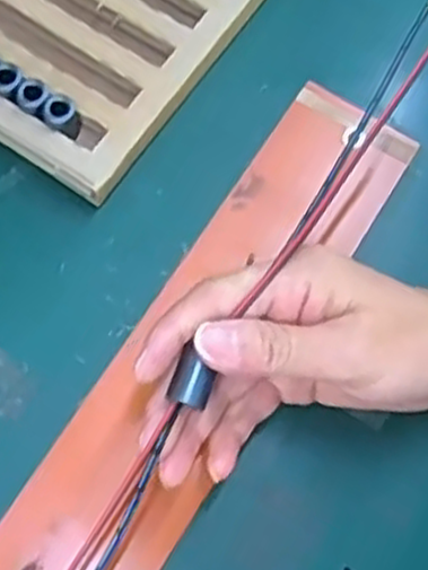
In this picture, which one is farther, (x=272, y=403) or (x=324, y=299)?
(x=272, y=403)

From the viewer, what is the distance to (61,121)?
42.8cm

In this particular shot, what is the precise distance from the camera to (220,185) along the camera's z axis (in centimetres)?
45.5

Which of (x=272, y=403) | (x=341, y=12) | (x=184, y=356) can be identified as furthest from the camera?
(x=341, y=12)

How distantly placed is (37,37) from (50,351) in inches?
6.89

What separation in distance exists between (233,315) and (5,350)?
0.444 feet

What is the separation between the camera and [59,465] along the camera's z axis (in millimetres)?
412

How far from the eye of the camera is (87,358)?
42.6 centimetres

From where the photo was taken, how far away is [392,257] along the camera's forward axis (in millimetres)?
454

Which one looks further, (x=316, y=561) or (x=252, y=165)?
(x=252, y=165)

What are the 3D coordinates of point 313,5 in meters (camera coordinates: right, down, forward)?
(0.060, -0.167, 0.486)

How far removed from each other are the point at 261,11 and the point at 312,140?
0.271ft

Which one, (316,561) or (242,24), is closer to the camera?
(316,561)

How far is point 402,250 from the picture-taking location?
455 millimetres

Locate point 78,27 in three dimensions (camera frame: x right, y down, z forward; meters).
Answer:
(-0.075, -0.143, 0.448)

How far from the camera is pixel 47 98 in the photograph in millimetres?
427

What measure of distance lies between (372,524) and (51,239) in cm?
21.1

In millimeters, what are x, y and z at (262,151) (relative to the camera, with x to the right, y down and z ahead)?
(27, -73, 452)

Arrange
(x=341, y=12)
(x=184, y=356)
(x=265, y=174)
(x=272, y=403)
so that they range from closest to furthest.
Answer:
1. (x=184, y=356)
2. (x=272, y=403)
3. (x=265, y=174)
4. (x=341, y=12)

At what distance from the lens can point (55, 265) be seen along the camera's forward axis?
43.5 centimetres

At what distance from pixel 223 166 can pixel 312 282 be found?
0.412ft

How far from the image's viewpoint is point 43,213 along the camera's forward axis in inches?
17.45

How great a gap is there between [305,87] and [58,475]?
0.798 ft
